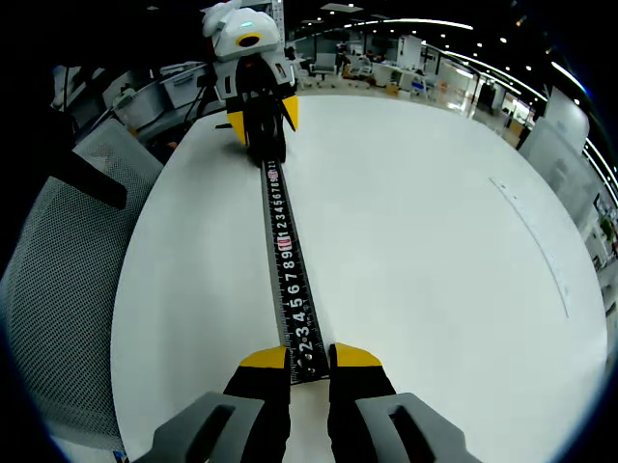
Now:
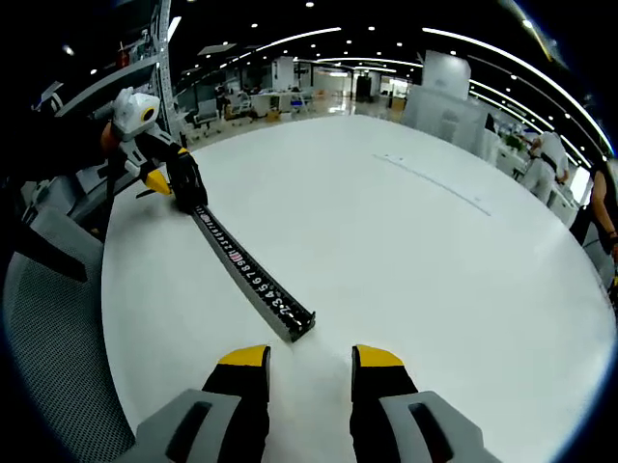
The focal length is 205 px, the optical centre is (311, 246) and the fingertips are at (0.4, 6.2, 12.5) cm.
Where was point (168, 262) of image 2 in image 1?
[214, 217]
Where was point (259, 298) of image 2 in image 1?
[281, 302]
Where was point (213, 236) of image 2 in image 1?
[270, 204]
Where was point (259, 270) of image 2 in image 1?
[302, 274]
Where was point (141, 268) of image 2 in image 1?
[187, 211]
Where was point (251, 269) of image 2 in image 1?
[294, 270]
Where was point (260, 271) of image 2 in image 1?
[302, 276]
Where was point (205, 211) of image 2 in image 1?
[277, 168]
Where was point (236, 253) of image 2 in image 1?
[287, 237]
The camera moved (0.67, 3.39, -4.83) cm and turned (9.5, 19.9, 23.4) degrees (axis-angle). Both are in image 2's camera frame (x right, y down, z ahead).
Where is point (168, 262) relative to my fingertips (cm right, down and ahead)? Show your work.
Match in image 1: (214, 217)
Lens distortion: too large to triangulate
Estimated depth ≈ 20.6 cm
Right of the camera ≈ -17.5 cm
Down from the camera ≈ 2.0 cm
From the fingertips = (right, down, depth) - fingertips = (-17.5, 2.0, 20.6) - (0.4, 6.2, 12.5) = (-17.9, -4.2, 8.1) cm
Between the fingers? no
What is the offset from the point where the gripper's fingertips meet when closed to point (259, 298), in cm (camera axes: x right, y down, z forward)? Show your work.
Match in image 1: (281, 302)
Lens distortion: small
Without the rotation = (281, 302) rotated by (-9.5, -19.9, -23.4) degrees = (237, 373)
Shift in y = 373 - 298 = 75 px
Pixels from centre = 373 - 246 = 127 px
Depth = (focal length × move down - pixels from centre × move ahead) / shift = (205 × 3.39 - 127 × (-4.83)) / 75 = (694.95 - (-613.41)) / 75 = 1308.36 / 75 = 17.4 cm
Right of the camera ≈ -4.7 cm
Down from the camera ≈ 4.7 cm
From the fingertips = (right, down, depth) - fingertips = (-4.7, 4.7, 17.4) - (0.4, 6.2, 12.5) = (-5.1, -1.5, 4.9) cm
Between the fingers? no
